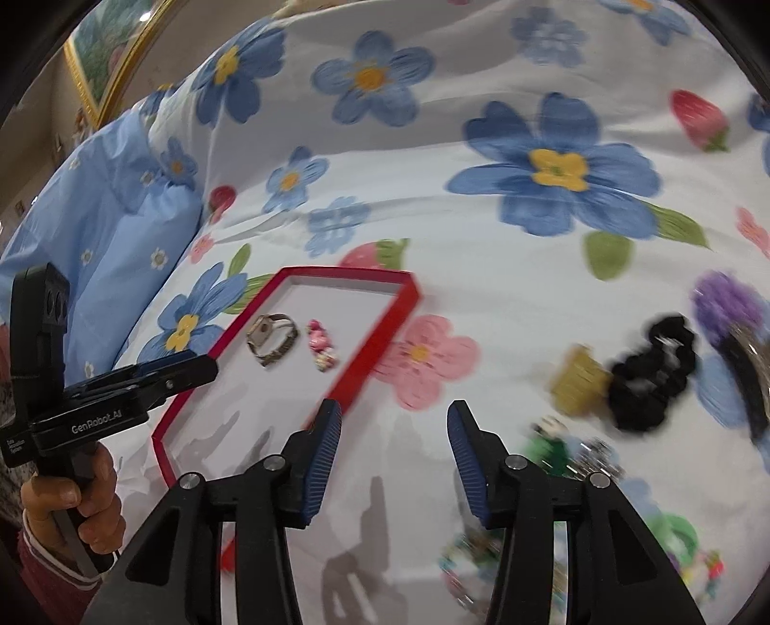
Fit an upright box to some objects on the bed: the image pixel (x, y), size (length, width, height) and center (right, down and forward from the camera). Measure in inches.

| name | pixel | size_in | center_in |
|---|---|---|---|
| yellow hair claw clip | [582, 383] | [1.2, 1.2, 1.3] | [4.5, 1.7, 5.6] |

